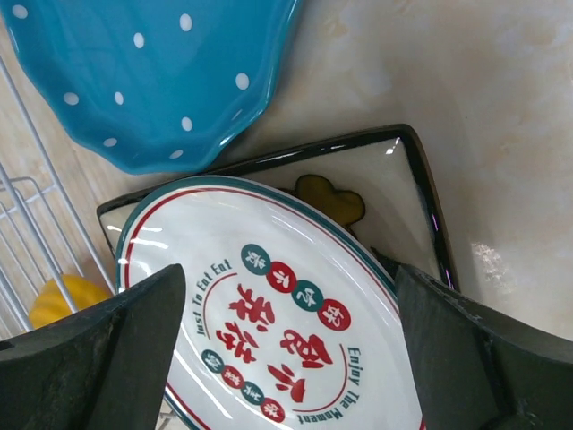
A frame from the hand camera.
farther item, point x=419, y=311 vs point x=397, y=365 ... point x=397, y=365
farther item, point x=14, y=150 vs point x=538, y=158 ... point x=14, y=150
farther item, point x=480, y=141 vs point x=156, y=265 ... point x=156, y=265
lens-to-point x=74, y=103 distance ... 235 mm
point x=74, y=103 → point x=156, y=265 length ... 109 mm
